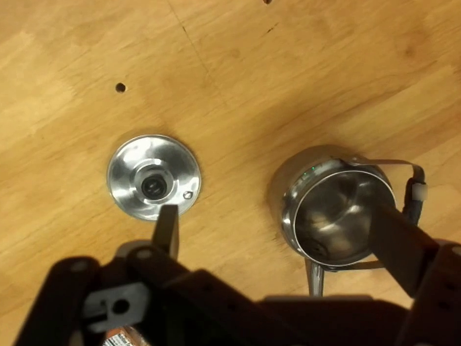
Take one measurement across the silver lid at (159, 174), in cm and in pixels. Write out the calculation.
Actual size: about 9.4 cm
Edges: (108, 188), (198, 164)
Size in the image = sqrt((198 - 108)^2 + (188 - 164)^2) = 93 px
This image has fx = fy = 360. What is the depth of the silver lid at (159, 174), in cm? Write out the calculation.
Distance = focal length * actual size / size in the image = 360 * 9.4 / 93 = 36.4 cm
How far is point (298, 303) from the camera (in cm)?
9.5
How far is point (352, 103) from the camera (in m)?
0.367
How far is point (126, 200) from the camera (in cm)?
37.0
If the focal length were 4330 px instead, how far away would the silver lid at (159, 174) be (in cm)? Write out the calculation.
Distance = focal length * actual size / size in the image = 4330 * 9.4 / 93 = 437.7 cm
